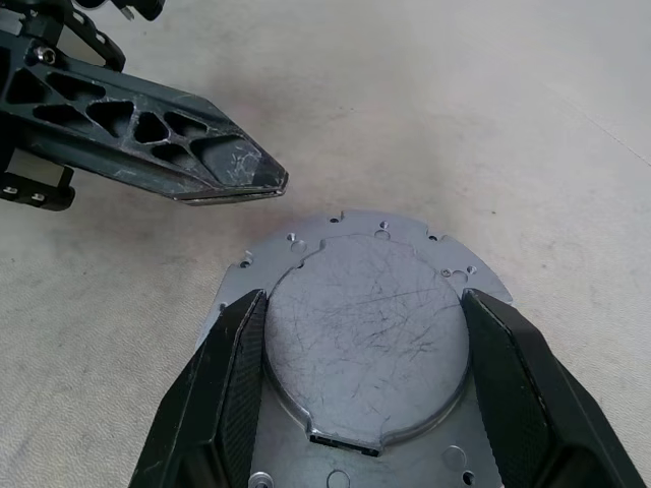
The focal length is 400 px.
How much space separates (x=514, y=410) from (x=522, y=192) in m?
0.13

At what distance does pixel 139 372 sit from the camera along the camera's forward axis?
0.438ft

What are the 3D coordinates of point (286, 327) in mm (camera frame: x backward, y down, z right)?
(-101, 21, -8)

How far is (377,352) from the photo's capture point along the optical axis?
0.318 ft

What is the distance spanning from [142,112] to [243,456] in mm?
81

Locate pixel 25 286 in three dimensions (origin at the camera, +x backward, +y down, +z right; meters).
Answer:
(-0.150, 0.017, -0.111)

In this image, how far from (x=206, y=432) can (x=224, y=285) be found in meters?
0.05

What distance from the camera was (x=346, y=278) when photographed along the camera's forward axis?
11.0cm

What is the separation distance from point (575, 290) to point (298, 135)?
5.37 inches

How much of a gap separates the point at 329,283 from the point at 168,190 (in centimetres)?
4.8

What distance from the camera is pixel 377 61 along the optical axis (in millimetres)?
238

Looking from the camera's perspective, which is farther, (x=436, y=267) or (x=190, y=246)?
(x=190, y=246)

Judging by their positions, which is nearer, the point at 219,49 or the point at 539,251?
the point at 539,251

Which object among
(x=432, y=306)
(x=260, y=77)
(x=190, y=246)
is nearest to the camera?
(x=432, y=306)

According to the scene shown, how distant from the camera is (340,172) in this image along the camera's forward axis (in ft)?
0.61

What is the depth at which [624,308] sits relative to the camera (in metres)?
0.15

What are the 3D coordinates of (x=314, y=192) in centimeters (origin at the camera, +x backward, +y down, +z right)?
(-17.9, -2.2, -0.2)

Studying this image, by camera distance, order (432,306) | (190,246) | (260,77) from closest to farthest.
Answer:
(432,306) → (190,246) → (260,77)

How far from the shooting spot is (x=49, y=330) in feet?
0.46

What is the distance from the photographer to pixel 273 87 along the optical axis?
0.22 m

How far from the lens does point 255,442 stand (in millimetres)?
87

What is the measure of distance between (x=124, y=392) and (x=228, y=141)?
3.50 inches

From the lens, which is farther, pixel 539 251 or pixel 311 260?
pixel 539 251
